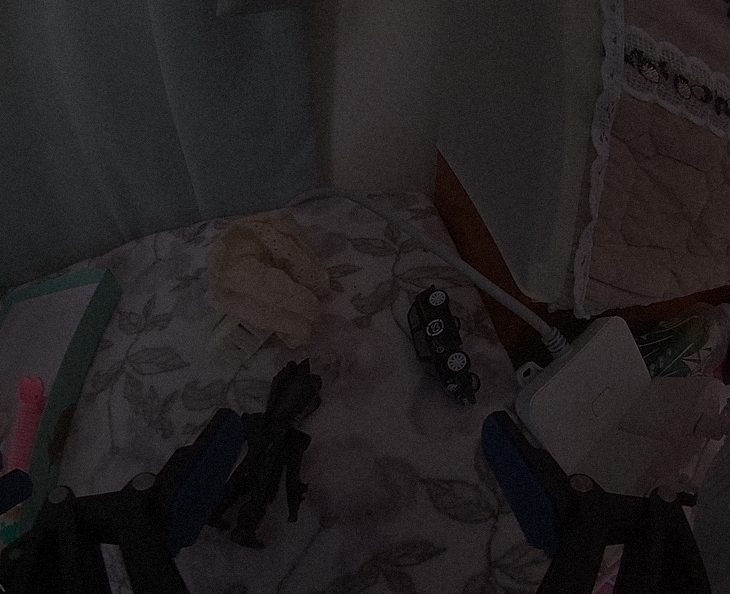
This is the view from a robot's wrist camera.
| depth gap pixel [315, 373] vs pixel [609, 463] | 7.1 cm |
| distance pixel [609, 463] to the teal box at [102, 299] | 38.8 cm |
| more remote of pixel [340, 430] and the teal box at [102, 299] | the teal box at [102, 299] |
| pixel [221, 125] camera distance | 24.3 cm |
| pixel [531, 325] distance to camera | 17.9 cm |
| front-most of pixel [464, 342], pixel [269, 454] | pixel [269, 454] |
